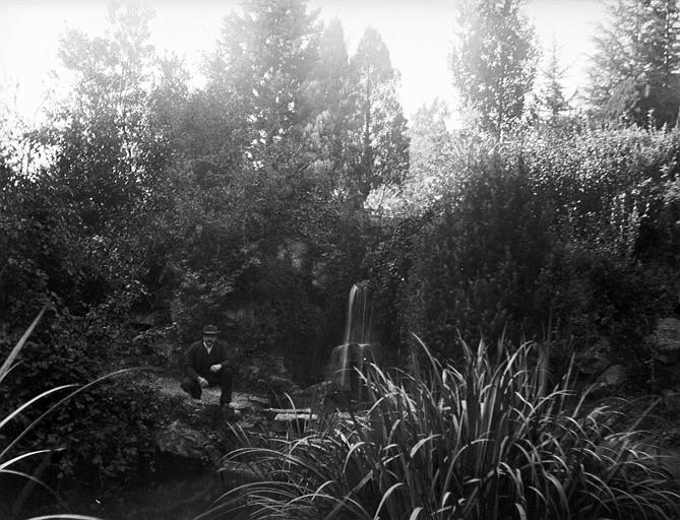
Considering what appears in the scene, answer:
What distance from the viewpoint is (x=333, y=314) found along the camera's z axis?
1510cm

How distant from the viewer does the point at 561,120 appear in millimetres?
22156

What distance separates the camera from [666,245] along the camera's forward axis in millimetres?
11961

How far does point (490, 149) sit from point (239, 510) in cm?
1224

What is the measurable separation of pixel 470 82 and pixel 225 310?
1866cm

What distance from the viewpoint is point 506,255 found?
930 centimetres

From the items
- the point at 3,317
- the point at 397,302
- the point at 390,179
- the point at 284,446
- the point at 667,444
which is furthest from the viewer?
the point at 390,179

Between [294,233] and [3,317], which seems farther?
[294,233]

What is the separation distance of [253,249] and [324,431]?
413 inches

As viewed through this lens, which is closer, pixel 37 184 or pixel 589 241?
pixel 37 184

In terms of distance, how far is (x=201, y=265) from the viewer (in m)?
14.7

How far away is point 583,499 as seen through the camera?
352cm

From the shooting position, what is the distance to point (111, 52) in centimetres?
2806

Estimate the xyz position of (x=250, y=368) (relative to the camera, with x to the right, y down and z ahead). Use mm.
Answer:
(-1856, 2247, 13297)

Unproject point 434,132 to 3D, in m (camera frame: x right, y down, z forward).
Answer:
(4.58, -6.18, 31.06)

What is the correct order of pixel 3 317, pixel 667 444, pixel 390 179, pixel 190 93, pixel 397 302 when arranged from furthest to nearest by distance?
pixel 390 179 > pixel 190 93 > pixel 397 302 > pixel 667 444 > pixel 3 317

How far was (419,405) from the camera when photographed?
3.62 metres

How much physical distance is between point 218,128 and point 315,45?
11897 millimetres

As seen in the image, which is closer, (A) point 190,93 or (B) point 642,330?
(B) point 642,330

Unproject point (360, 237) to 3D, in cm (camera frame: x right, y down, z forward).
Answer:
(50, -56, 1566)

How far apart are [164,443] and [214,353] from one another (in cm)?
238

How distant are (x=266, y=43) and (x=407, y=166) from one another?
8.10 metres

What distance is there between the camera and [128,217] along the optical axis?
1545cm
